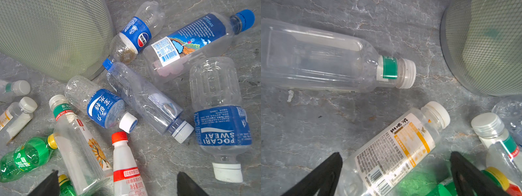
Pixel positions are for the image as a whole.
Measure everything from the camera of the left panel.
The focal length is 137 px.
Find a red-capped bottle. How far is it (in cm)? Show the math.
Location: (128, 181)
Edges: (113, 183), (142, 179)
Span in pixels = sqrt((142 - 113)^2 + (183 - 179)^2) = 29 px
Real span: about 4.6 cm
Distance = focal length * real span / span in pixels = 137 * 4.6 / 29 = 21.7 cm
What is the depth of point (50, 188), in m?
0.08
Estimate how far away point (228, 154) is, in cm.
18.1
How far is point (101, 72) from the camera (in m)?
0.34
